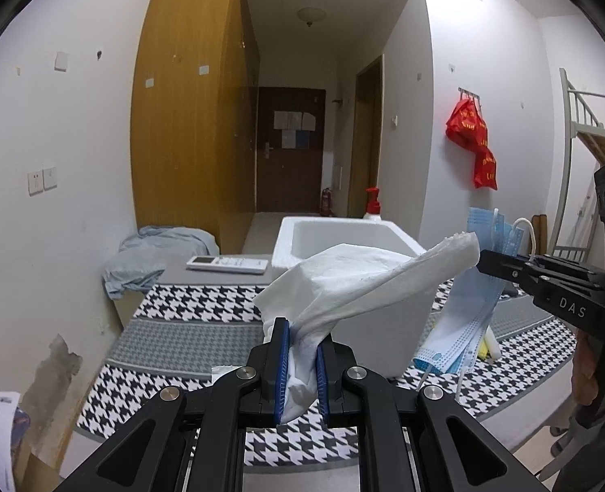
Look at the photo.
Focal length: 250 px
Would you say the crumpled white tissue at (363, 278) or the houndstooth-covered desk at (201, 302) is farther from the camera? houndstooth-covered desk
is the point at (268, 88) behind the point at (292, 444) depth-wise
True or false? True.
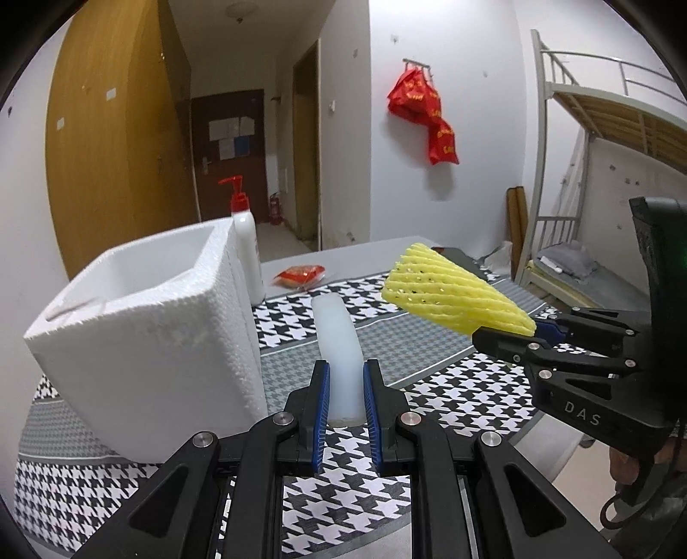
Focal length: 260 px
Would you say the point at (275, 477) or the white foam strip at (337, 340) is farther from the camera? white foam strip at (337, 340)
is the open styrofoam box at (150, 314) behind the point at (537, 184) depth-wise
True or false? False.
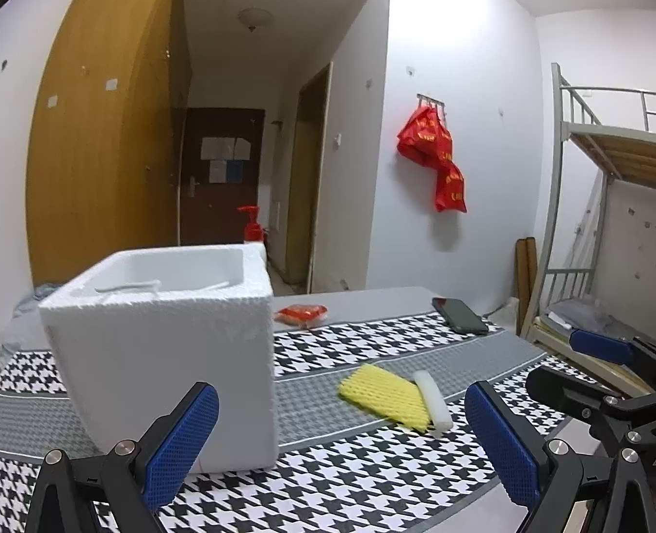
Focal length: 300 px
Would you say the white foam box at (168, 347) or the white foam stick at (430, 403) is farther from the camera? white foam stick
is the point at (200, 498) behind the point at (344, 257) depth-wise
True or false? False.
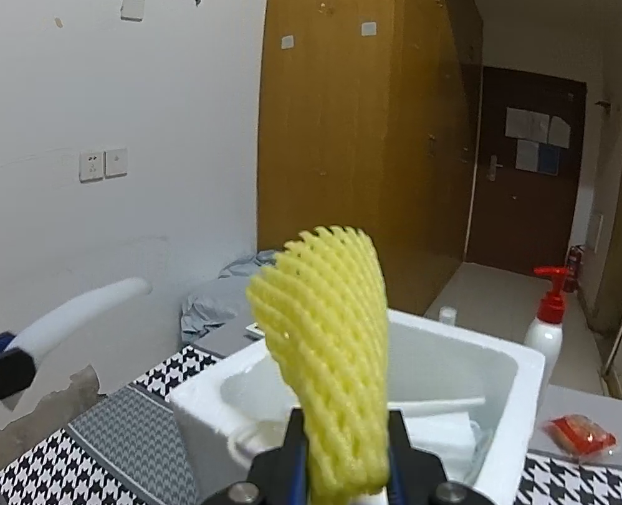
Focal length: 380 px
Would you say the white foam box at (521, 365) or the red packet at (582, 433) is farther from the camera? red packet
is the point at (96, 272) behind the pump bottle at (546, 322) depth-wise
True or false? True.
